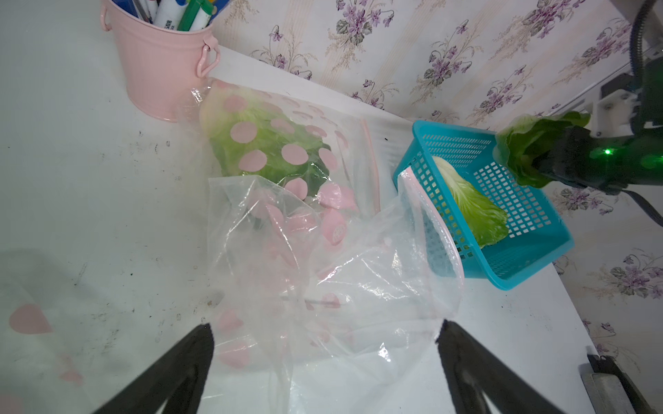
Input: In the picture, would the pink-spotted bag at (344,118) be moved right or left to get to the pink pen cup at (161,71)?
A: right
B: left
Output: B
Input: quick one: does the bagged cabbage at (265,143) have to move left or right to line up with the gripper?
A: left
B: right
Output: B
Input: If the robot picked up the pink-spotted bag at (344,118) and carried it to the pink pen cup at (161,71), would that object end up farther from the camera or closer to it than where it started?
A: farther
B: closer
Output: B
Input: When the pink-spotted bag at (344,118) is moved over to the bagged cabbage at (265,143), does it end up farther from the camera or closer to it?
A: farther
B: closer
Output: B
